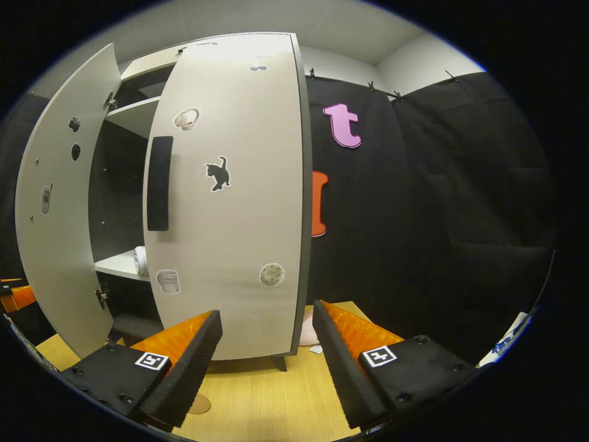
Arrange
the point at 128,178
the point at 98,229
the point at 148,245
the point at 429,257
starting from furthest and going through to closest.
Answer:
1. the point at 429,257
2. the point at 128,178
3. the point at 98,229
4. the point at 148,245

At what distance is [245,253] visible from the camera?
0.292m

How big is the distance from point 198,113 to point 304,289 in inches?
15.48

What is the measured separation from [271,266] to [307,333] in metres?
0.382

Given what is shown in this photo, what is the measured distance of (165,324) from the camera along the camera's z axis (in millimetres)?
256

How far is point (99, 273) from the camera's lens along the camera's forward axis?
0.292 metres

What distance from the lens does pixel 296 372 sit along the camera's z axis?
15.63 inches

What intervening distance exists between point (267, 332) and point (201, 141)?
0.405 metres

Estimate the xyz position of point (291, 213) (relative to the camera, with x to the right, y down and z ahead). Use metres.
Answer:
(-0.005, -0.013, 0.313)

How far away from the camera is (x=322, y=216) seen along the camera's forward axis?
82.9 centimetres

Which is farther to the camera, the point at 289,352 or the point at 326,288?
the point at 326,288

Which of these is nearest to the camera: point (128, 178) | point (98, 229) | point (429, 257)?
point (98, 229)

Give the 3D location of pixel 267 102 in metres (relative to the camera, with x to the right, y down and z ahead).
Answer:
(-0.037, -0.240, 0.286)

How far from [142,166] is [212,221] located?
48.9 cm

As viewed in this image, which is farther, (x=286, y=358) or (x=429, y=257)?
(x=429, y=257)

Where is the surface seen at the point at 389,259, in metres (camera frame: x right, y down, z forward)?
(0.488, 0.216, 0.892)

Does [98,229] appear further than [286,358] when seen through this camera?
No

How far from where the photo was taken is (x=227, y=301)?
29.0 centimetres

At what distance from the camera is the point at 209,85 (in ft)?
0.809

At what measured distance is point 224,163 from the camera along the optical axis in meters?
0.269

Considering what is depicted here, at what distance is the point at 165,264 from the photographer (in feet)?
0.822

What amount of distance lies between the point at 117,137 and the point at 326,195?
0.808 meters

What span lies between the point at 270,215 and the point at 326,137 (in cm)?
68.4
